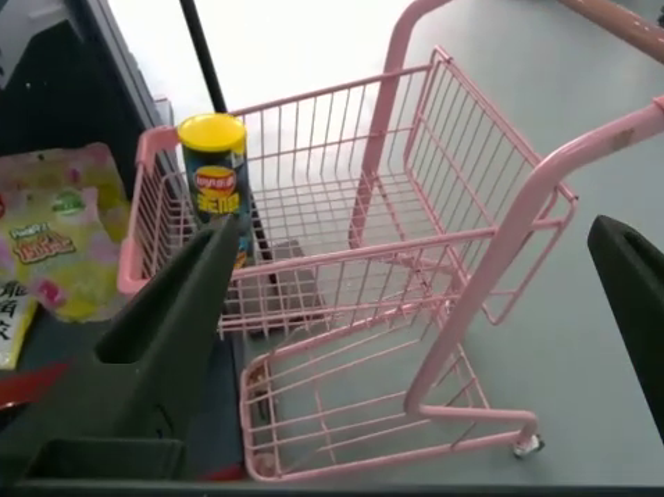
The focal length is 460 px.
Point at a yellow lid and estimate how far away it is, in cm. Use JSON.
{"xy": [209, 131], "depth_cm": 47.6}
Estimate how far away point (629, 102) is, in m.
2.15
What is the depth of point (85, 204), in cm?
58.0
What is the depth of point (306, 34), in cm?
258.1
